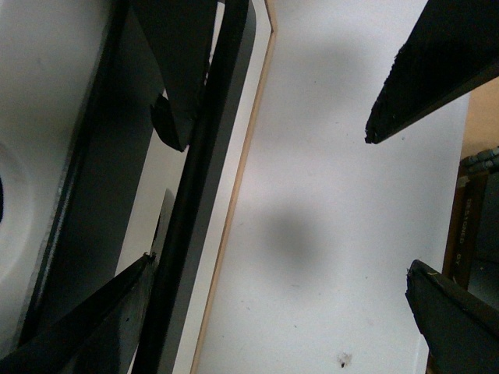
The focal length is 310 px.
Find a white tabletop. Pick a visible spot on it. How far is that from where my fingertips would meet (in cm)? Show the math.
Where the fingertips would meet: at (276, 257), depth ≈ 10.2 cm
White tabletop: at (312, 118), depth ≈ 24.7 cm
Forward = object depth - fingertip depth = 24.7 - 10.2 = 14.5 cm
Right of the fingertips ≈ 4.1 cm
Down from the fingertips ≈ -8.0 cm
Total distance = √(forward² + right² + down²) = √(14.5² + 4.1² + (-8.0)²) = 17.1 cm
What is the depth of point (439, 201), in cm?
22.0
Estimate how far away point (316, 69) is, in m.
0.25
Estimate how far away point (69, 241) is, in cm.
8.7
